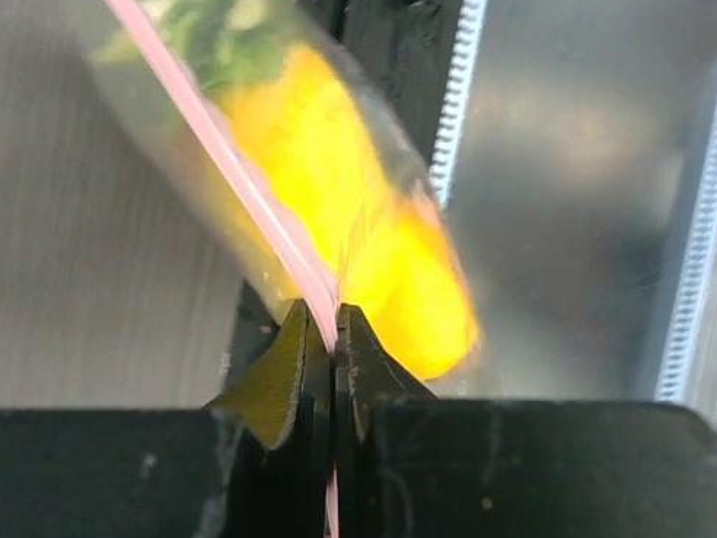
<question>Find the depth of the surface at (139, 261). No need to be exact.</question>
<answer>0.41 meters</answer>
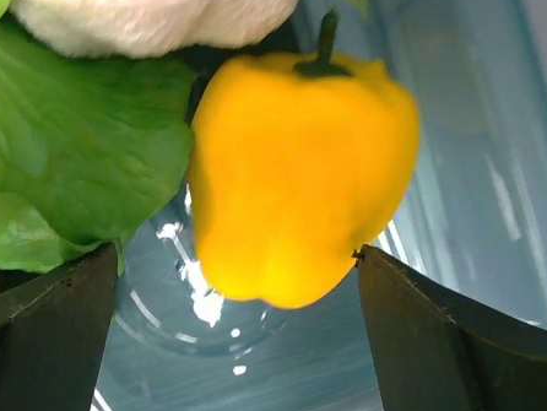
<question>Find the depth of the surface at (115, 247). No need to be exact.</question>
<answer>0.15 meters</answer>
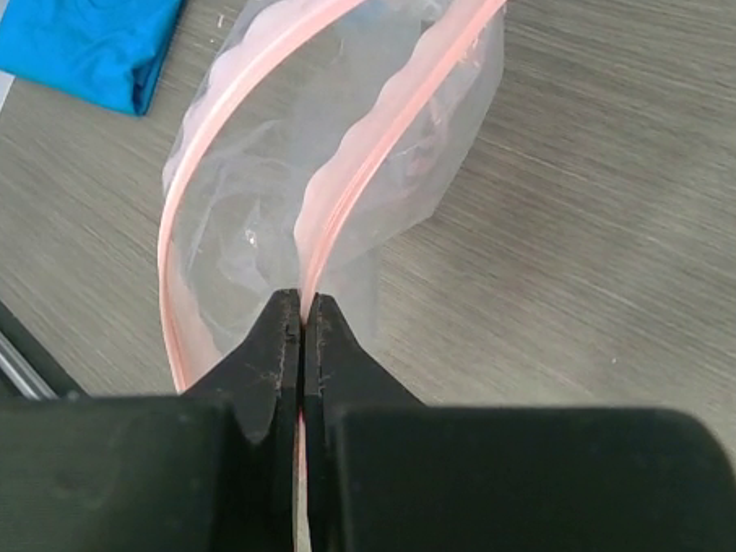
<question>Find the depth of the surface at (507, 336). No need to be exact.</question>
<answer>0.38 meters</answer>
